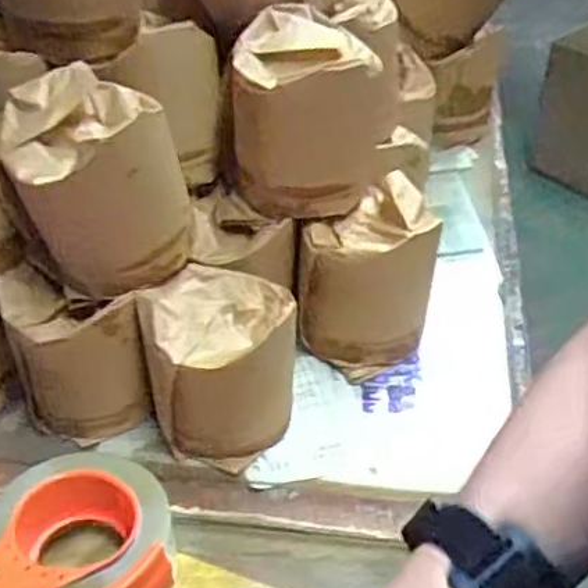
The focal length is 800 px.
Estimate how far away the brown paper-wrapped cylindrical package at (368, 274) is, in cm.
61.3
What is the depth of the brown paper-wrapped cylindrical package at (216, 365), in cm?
56.4
